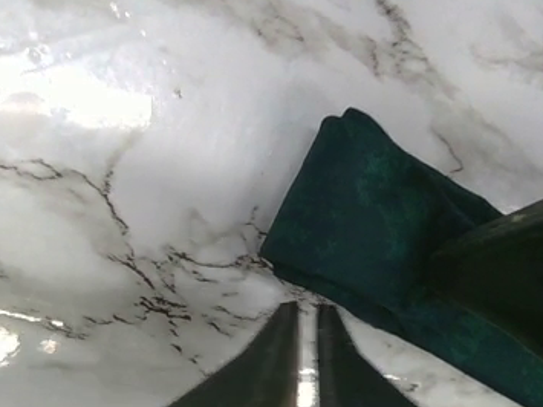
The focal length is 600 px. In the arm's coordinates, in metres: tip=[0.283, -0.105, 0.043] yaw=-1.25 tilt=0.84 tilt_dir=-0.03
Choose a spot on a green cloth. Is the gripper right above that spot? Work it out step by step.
Green cloth: pixel (363, 218)
Going straight down, the gripper lands at: (270, 296)
Error right in the image ≈ 0.022 m
Error up in the image ≈ 0.024 m
Image right, in the arm's axes = (cos(yaw), sin(yaw)) = (cos(-1.25), sin(-1.25)) = (0.315, -0.949)
Image up, in the arm's axes = (-sin(yaw), cos(yaw)) = (0.949, 0.315)
Move = error right × image right + error up × image up = 0.022 × (0.315, -0.949) + 0.024 × (0.949, 0.315) = (0.030, -0.013) m
Target = tip + move = (0.283, -0.105) + (0.030, -0.013) = (0.313, -0.118) m
Length of the move = √(0.030² + (-0.013)²) = 0.033 m
Lined up (within 0.02 m)? 0.033 ≥ 0.02, so no
